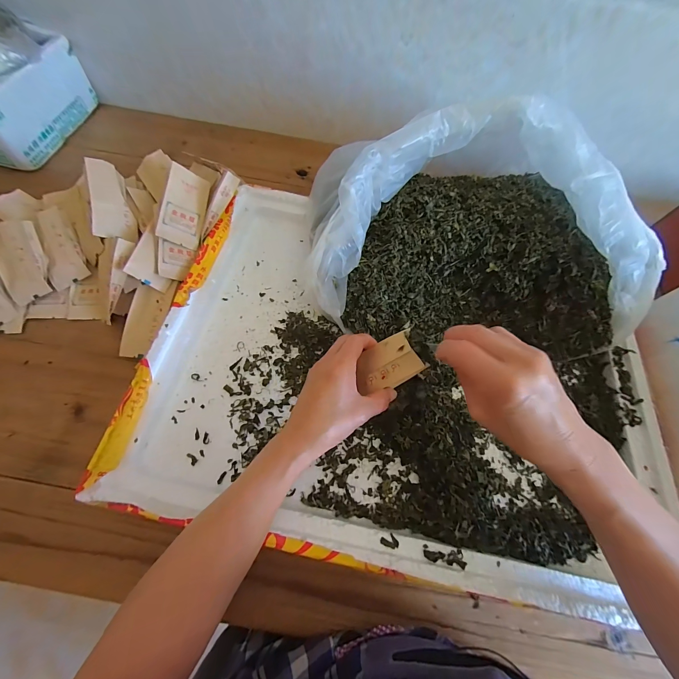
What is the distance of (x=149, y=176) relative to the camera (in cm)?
43.8

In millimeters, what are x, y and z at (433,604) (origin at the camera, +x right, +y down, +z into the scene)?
(97, 275, 306)

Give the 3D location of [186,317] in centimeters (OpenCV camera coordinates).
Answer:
(-19.1, -2.7, 36.9)

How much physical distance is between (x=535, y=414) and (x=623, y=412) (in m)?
0.270

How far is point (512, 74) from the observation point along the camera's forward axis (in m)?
0.458

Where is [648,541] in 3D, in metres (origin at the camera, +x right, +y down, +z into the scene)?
(0.205, 0.134, 0.195)

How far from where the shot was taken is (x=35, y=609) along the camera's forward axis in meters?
0.728

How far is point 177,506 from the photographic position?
288 millimetres

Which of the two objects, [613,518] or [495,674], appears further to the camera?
[495,674]

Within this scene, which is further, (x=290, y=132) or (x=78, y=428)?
(x=290, y=132)

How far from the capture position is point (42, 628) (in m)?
0.727

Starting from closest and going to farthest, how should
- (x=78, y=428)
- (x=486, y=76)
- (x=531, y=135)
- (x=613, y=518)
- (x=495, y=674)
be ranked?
(x=613, y=518), (x=495, y=674), (x=531, y=135), (x=78, y=428), (x=486, y=76)

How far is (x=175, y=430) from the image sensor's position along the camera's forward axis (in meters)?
0.333

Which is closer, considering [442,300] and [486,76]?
[442,300]

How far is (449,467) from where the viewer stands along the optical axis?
324 millimetres

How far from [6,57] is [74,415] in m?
0.560

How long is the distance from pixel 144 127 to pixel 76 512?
26.70 inches

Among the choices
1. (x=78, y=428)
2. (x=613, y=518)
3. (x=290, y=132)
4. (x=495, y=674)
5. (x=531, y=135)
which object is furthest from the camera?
(x=290, y=132)

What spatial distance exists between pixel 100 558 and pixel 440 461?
37.3 centimetres

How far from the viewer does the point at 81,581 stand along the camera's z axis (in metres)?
0.301

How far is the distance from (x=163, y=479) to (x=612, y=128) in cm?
80.6

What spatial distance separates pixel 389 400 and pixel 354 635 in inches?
8.61

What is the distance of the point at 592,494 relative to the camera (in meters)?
0.204
